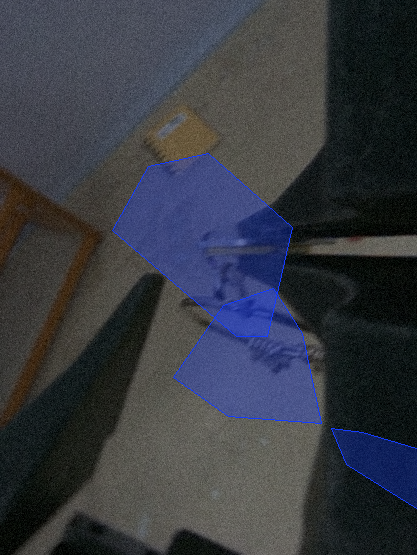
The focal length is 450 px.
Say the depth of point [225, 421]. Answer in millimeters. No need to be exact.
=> From where the picture was taken, point [225, 421] is about 472 mm away.
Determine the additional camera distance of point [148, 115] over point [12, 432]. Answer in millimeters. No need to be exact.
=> The difference in camera distance, point [148, 115] minus point [12, 432], is 571 mm.
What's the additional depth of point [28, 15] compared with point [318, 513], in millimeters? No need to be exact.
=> The additional distance from the camera to point [28, 15], beyond point [318, 513], is 413 mm.
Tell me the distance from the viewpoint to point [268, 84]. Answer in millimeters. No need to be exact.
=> From the look of it, point [268, 84] is 598 mm from the camera.
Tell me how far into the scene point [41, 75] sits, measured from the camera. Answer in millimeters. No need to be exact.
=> From where the picture was taken, point [41, 75] is about 584 mm away.
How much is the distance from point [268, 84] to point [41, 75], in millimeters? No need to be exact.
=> Measured point to point, point [268, 84] and point [41, 75] are 315 mm apart.
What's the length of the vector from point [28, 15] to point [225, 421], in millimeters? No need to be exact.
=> Going straight from point [28, 15] to point [225, 421] covers 540 mm.
